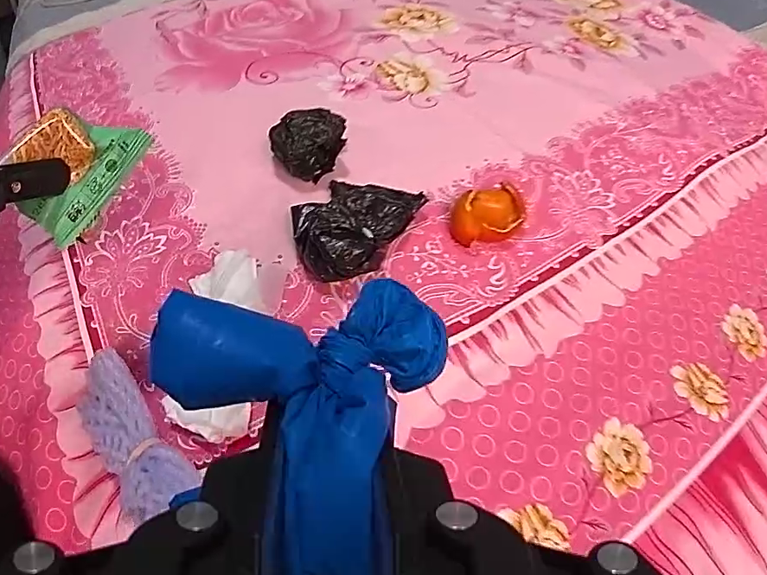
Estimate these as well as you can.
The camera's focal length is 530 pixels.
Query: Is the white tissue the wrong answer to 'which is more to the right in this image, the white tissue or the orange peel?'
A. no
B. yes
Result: B
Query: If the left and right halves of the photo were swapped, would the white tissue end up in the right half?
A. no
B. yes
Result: B
